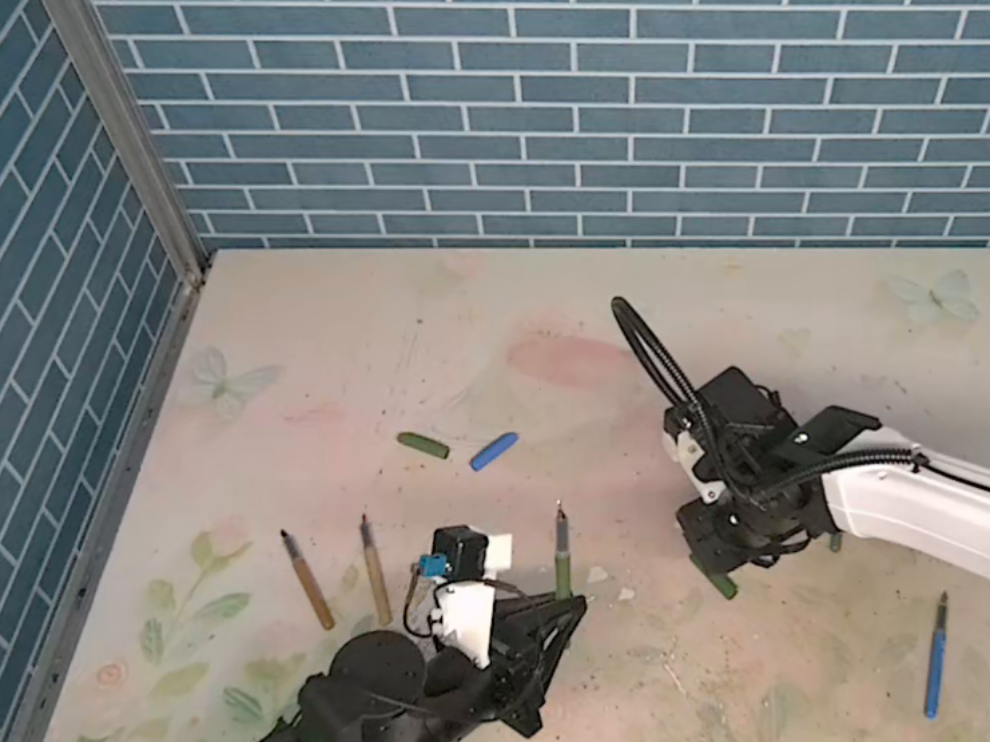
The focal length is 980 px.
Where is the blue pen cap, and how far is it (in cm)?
(499, 447), 105.4 cm
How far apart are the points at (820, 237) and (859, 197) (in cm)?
8.1
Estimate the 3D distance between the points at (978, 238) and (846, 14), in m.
0.390
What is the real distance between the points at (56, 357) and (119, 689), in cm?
33.3
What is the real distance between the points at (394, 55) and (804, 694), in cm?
76.2
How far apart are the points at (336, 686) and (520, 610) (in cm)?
17.6
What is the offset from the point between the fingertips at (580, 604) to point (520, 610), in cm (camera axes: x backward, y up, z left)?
3.2, 0.5, 4.3
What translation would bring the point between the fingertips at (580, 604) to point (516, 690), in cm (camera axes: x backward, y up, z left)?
9.9, -3.1, 3.9
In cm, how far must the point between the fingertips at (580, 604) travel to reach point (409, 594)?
15.8
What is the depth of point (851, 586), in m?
0.957
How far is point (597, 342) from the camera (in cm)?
116.1
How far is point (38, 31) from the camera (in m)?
0.959
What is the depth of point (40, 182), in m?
0.959
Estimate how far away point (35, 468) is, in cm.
94.3
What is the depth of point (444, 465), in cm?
104.5
